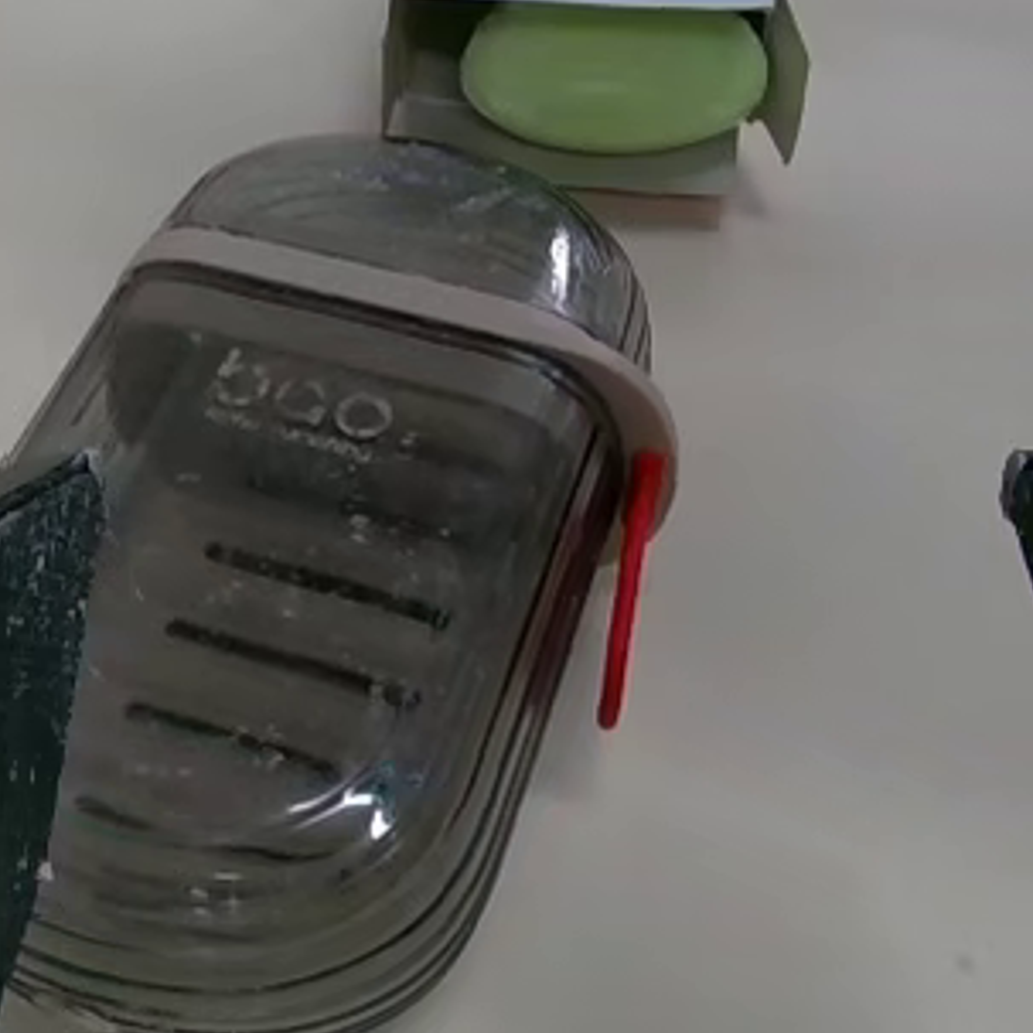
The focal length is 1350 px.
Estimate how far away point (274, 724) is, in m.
0.125
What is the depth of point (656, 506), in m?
0.153
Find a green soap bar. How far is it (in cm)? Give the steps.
Location: (615, 73)
Opposite edges: (461, 75), (764, 87)
Apparent size = √((764 - 461)² + (87 - 75)²) = 303 px
True size ≈ 4.8 cm
Distance = focal length × true size / apparent size = 1350 × 4.8 / 303 = 21.4 cm
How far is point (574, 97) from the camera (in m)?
0.209
